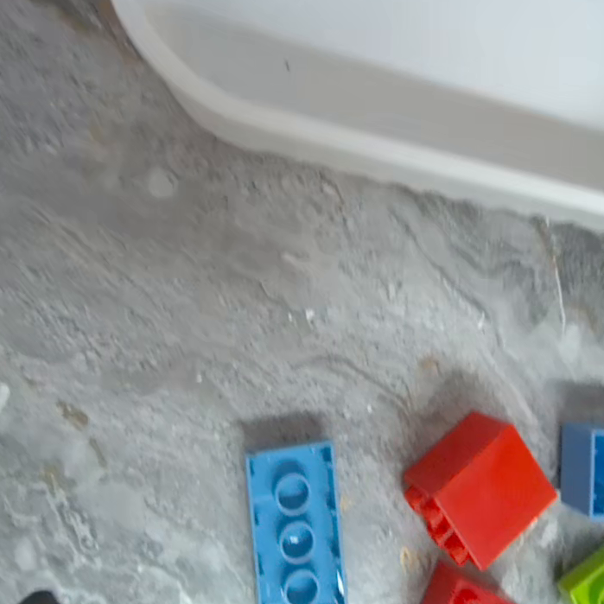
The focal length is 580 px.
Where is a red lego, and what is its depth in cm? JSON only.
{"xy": [478, 489], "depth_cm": 20.1}
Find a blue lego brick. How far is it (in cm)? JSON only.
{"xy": [293, 474], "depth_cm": 20.5}
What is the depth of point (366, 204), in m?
0.23
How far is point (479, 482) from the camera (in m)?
0.20
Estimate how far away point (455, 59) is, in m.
0.23
